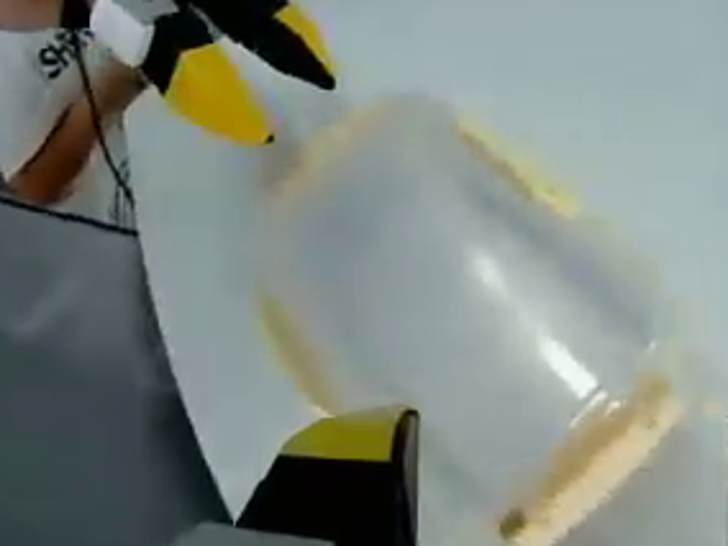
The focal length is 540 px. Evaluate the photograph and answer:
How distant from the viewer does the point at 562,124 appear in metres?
0.269

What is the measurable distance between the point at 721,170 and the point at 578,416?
0.132 meters

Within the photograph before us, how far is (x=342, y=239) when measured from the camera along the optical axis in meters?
0.318

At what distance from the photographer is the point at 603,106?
25.9 centimetres

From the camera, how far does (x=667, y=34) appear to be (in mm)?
256

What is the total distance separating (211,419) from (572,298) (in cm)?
22.4

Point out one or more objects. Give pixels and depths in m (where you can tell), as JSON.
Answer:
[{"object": "yellow latch", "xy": [583, 467]}, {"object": "container", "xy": [455, 288], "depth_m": 0.261}]

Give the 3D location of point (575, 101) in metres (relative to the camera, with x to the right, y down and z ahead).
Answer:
(0.114, -0.095, 0.271)

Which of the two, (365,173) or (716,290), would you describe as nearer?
(716,290)

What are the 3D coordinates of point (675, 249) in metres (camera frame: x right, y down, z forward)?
(0.133, -0.007, 0.206)

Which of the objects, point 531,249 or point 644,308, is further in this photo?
point 531,249

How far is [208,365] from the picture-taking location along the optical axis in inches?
13.33

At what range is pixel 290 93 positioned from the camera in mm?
430

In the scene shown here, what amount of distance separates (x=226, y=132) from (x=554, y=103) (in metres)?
0.181

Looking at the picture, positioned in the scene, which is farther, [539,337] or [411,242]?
[411,242]

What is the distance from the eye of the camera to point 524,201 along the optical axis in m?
0.260

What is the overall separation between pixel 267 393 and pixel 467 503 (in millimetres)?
132

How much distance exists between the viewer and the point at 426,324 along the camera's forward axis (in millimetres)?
262
